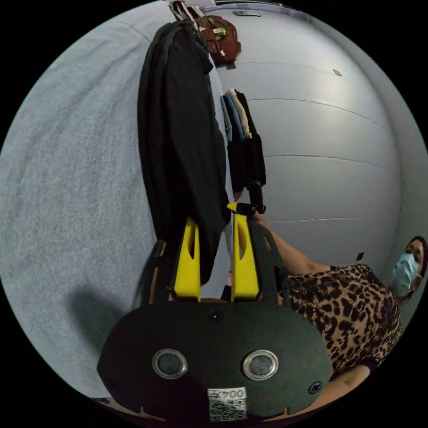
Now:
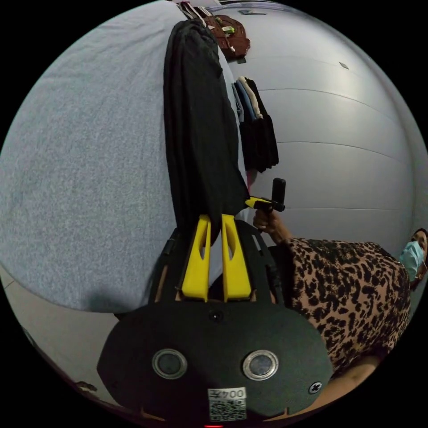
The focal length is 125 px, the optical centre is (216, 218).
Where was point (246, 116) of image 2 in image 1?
[234, 134]
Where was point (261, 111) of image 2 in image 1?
[251, 129]
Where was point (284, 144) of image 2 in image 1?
[272, 158]
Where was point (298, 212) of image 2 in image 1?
[285, 225]
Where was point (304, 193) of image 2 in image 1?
[290, 207]
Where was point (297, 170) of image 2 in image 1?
[284, 184]
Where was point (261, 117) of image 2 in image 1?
[250, 136]
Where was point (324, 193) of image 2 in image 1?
[310, 206]
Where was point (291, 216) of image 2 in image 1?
[277, 227]
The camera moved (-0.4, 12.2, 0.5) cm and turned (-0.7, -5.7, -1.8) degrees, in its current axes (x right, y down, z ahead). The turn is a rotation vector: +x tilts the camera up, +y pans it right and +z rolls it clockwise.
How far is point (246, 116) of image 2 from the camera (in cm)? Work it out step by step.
In image 1: (234, 134)
Lens distortion: too large to triangulate
Depth ≈ 57.2 cm
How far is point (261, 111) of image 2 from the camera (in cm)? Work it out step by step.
In image 1: (251, 129)
Lens distortion: too large to triangulate
Depth ≈ 53.4 cm
